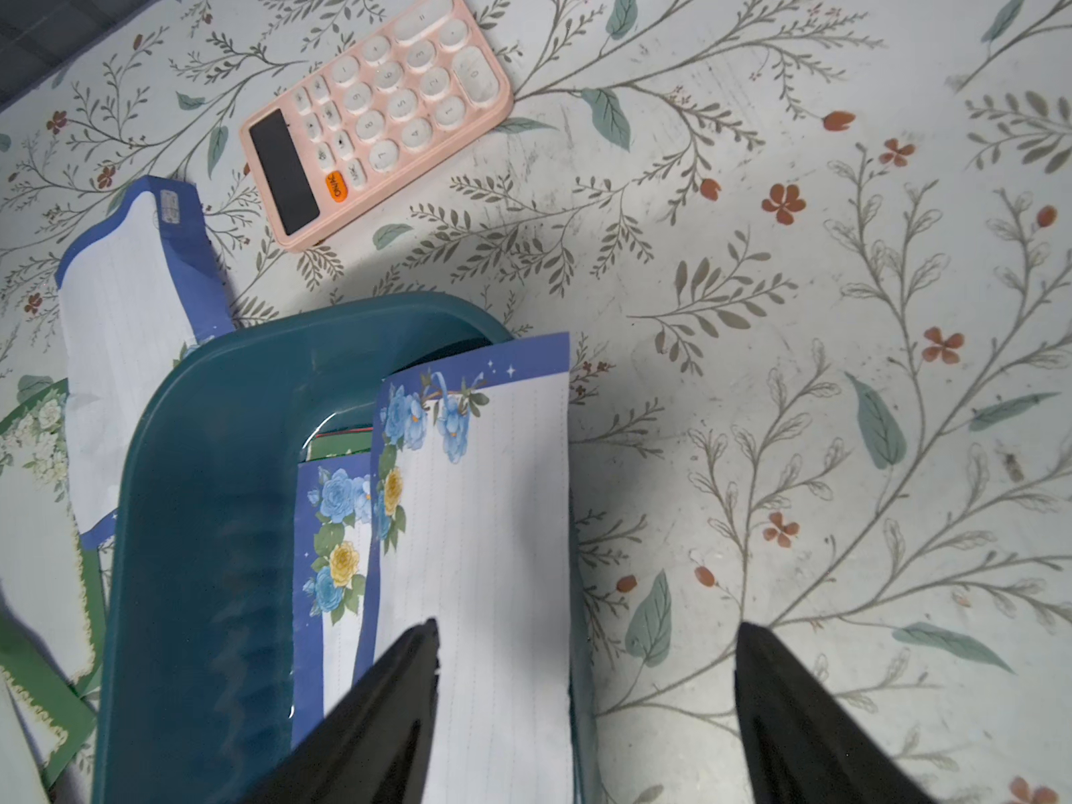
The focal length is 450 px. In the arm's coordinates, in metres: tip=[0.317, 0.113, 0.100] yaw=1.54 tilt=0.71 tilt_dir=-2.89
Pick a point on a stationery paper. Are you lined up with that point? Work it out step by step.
Stationery paper: pixel (482, 528)
Going straight down, the gripper lands at: (646, 579)
Error right in the image ≈ -0.045 m
Error up in the image ≈ 0.021 m
Image right, in the arm's axes = (cos(yaw), sin(yaw)) = (cos(1.54), sin(1.54)) = (0.031, 1.000)
Image up, in the arm's axes = (-sin(yaw), cos(yaw)) = (-1.000, 0.031)
Move = error right × image right + error up × image up = -0.045 × (0.031, 1.000) + 0.021 × (-1.000, 0.031) = (-0.022, -0.044) m
Target = tip + move = (0.317, 0.113) + (-0.022, -0.044) = (0.295, 0.069) m
Distance to move = √((-0.022)² + (-0.044)²) = 0.049 m
Lined up (within 0.02 m)? 0.049 ≥ 0.02, so no
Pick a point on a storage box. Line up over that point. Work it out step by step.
Storage box: pixel (197, 488)
Going straight down, the gripper lands at: (646, 579)
Error right in the image ≈ -0.176 m
Error up in the image ≈ 0.032 m
Image right, in the arm's axes = (cos(yaw), sin(yaw)) = (cos(1.54), sin(1.54)) = (0.031, 1.000)
Image up, in the arm's axes = (-sin(yaw), cos(yaw)) = (-1.000, 0.031)
Move = error right × image right + error up × image up = -0.176 × (0.031, 1.000) + 0.032 × (-1.000, 0.031) = (-0.037, -0.175) m
Target = tip + move = (0.317, 0.113) + (-0.037, -0.175) = (0.280, -0.062) m
Distance to move = √((-0.037)² + (-0.175)²) = 0.179 m
Lined up to begin with (within 0.02 m)? 0.179 ≥ 0.02, so no
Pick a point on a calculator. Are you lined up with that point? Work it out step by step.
Calculator: pixel (379, 118)
Going straight down, the gripper lands at: (646, 579)
Error right in the image ≈ -0.130 m
Error up in the image ≈ 0.207 m
Image right, in the arm's axes = (cos(yaw), sin(yaw)) = (cos(1.54), sin(1.54)) = (0.031, 1.000)
Image up, in the arm's axes = (-sin(yaw), cos(yaw)) = (-1.000, 0.031)
Move = error right × image right + error up × image up = -0.130 × (0.031, 1.000) + 0.207 × (-1.000, 0.031) = (-0.211, -0.124) m
Target = tip + move = (0.317, 0.113) + (-0.211, -0.124) = (0.106, -0.011) m
Distance to move = √((-0.211)² + (-0.124)²) = 0.245 m
Lined up (within 0.02 m)? 0.245 ≥ 0.02, so no
